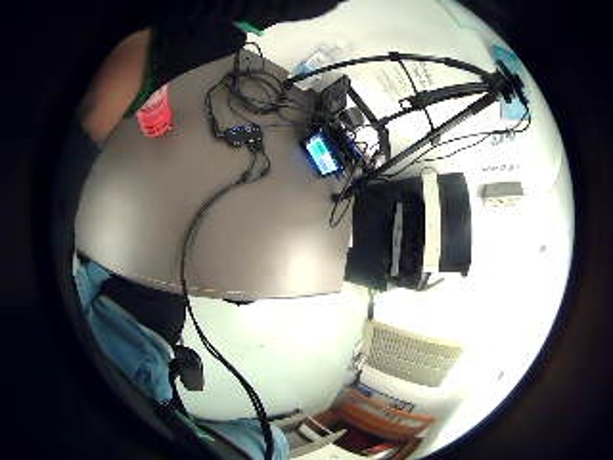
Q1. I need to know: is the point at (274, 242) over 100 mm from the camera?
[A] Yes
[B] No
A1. A

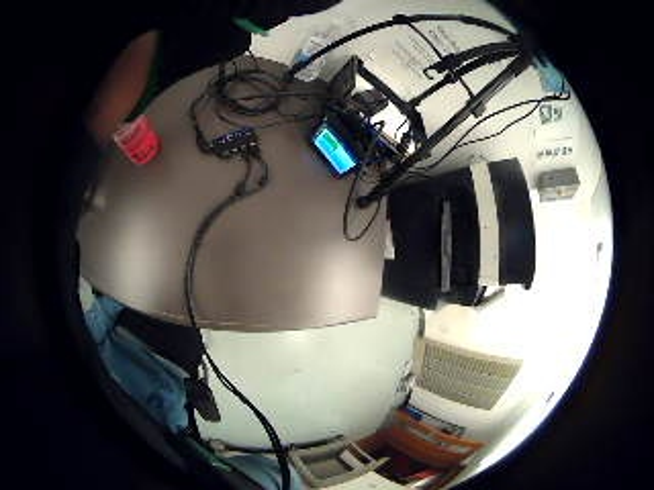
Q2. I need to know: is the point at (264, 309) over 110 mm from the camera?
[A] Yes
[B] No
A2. A

